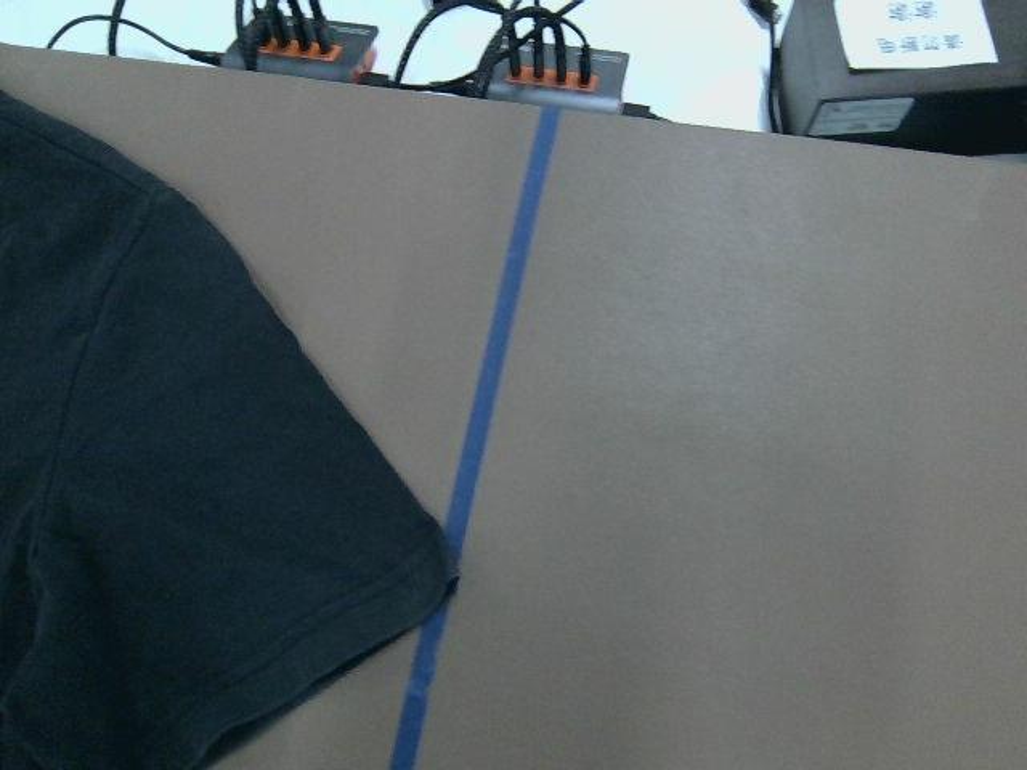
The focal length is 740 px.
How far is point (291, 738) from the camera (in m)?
0.307
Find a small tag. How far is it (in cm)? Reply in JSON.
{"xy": [886, 32], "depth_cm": 42.2}
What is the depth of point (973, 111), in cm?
41.8
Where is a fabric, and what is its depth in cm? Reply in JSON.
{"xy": [215, 544], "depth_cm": 32.8}
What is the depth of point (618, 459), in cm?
32.7
